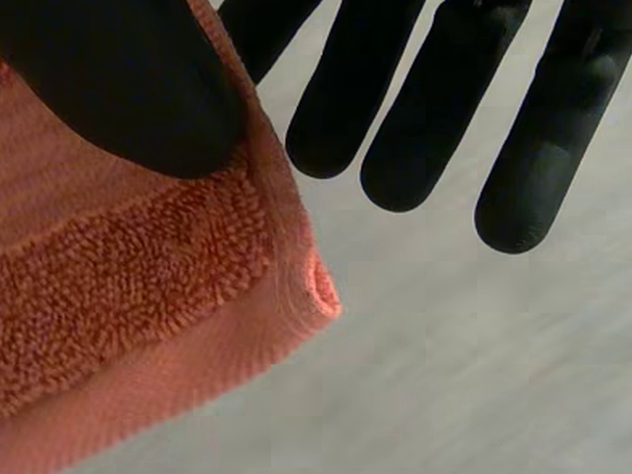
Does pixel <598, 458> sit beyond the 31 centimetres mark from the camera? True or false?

true

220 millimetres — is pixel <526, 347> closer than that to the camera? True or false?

false

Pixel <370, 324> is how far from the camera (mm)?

524 millimetres

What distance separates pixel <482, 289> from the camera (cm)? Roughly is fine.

54 centimetres

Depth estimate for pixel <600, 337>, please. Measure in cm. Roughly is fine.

56 centimetres

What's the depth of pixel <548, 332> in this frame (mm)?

548 millimetres

